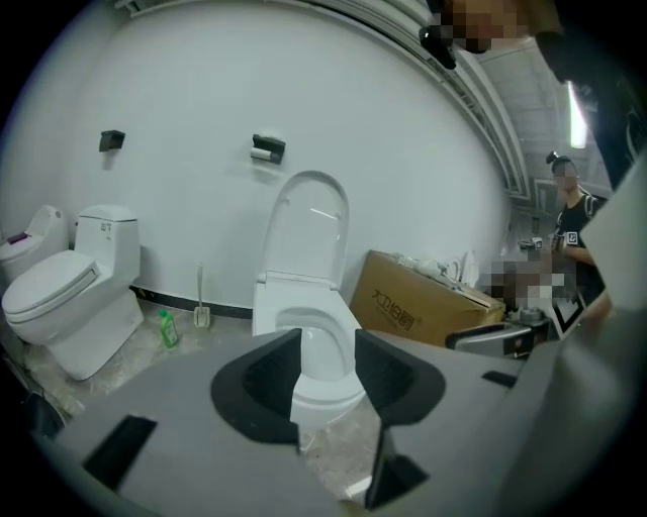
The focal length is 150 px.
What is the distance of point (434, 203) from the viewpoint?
118.0 cm

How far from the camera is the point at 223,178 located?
672mm

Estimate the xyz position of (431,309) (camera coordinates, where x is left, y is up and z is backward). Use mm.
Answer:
(-454, -225, -564)

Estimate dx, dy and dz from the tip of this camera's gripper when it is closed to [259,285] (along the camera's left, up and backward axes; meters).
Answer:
(0.271, -0.057, -0.462)

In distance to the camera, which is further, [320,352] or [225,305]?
[225,305]

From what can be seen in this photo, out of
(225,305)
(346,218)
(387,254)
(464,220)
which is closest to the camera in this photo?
(346,218)

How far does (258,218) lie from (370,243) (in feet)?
2.506

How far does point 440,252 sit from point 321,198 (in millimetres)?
1455

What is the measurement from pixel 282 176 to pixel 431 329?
3.435 feet

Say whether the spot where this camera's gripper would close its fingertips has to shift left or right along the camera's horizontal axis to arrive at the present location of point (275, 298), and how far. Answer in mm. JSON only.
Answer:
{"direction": "left", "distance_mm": 193}

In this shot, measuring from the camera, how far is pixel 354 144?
0.826 metres

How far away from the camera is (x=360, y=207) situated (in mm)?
969

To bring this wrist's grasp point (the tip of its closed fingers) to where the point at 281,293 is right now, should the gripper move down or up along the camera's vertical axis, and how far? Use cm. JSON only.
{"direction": "down", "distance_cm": 8.8}

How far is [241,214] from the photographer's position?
75.9cm

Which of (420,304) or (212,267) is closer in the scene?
(420,304)

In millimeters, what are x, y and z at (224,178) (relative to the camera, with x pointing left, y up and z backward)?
(537, 425, -675)

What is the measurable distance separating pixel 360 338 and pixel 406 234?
1.282m

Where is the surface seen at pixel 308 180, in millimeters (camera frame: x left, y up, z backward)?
(77, 354, -651)

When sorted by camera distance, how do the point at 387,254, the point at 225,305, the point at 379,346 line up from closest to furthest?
the point at 379,346, the point at 225,305, the point at 387,254

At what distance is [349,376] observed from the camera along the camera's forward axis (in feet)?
0.965

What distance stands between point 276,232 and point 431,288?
717 millimetres

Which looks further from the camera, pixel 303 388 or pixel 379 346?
pixel 303 388

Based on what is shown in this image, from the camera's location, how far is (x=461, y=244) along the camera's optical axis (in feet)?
5.060

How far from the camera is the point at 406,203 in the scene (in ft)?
3.545

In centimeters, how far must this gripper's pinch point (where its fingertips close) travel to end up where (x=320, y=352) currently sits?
55.2

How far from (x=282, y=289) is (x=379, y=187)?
2.954 ft

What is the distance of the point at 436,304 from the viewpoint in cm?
54.9
